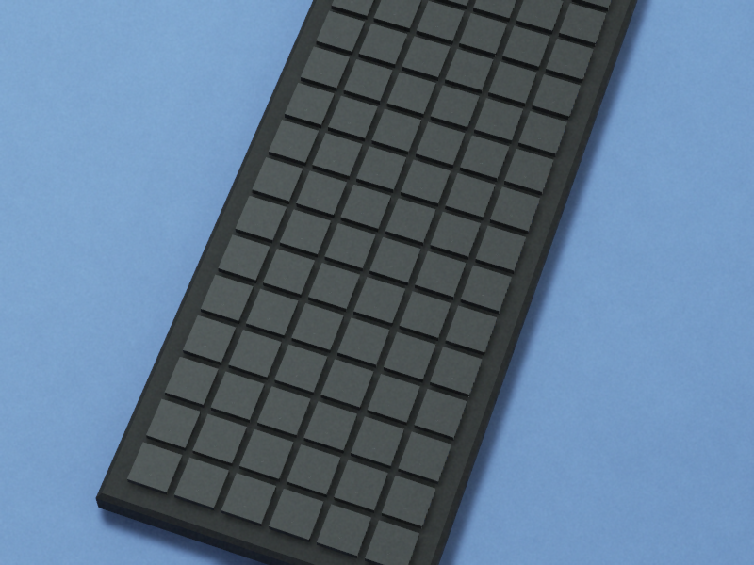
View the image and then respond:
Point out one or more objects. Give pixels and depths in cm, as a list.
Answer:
- keyboard (368, 281): 83.9 cm

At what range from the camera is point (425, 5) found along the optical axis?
0.902 meters

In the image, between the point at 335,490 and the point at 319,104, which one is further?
the point at 319,104

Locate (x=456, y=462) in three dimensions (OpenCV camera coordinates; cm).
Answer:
(3.0, 6.9, 80.7)

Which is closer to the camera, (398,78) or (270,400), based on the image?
(270,400)

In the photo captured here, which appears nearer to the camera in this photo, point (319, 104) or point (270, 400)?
point (270, 400)

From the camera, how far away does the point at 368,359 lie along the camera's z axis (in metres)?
0.823

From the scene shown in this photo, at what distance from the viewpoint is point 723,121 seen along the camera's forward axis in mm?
893

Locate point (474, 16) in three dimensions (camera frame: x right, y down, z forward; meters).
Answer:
(0.041, -0.112, 0.896)

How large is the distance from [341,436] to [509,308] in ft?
0.284

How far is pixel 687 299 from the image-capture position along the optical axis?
85.5cm

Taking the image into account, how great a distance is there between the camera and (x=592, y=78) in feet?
2.907

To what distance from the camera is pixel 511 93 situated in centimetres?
87.9

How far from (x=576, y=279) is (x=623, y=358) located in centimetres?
3.9

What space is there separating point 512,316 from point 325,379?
0.078 meters

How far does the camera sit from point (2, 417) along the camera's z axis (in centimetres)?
82.9

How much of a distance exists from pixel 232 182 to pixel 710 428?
220 millimetres

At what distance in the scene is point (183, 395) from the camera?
2.676ft
